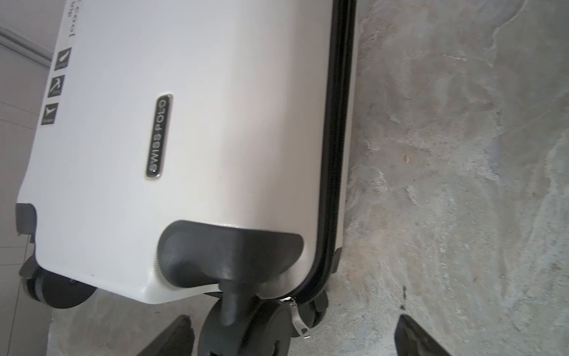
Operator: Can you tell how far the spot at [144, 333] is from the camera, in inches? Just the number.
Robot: 16.7
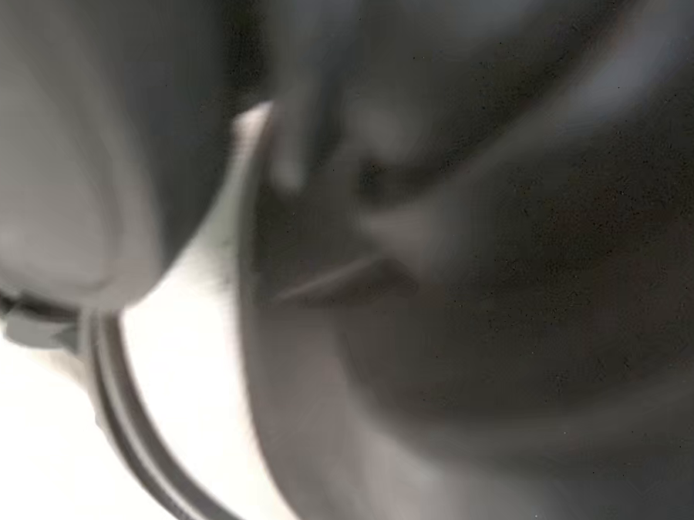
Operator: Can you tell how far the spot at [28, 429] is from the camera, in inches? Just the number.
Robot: 6.4
